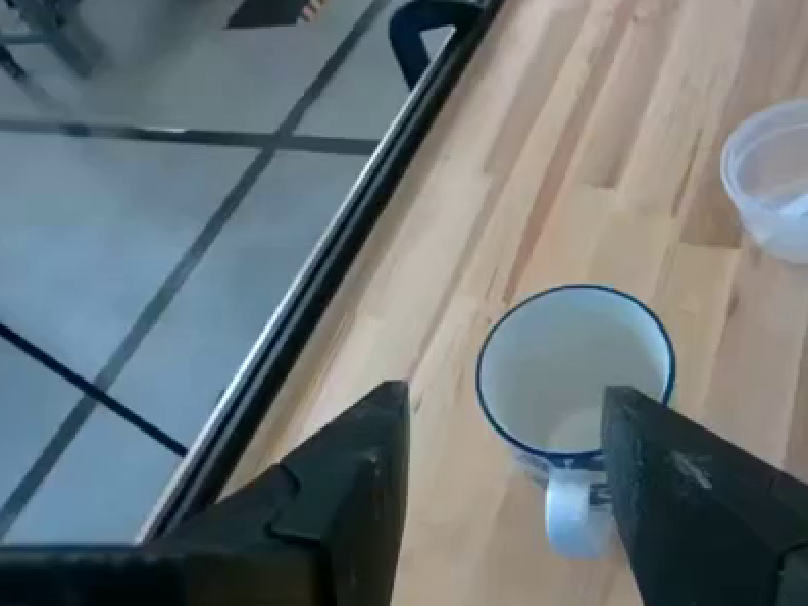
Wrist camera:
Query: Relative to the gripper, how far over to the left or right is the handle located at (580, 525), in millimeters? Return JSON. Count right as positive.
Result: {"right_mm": 40}
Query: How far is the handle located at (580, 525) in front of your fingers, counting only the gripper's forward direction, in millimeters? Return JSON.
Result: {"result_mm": 127}
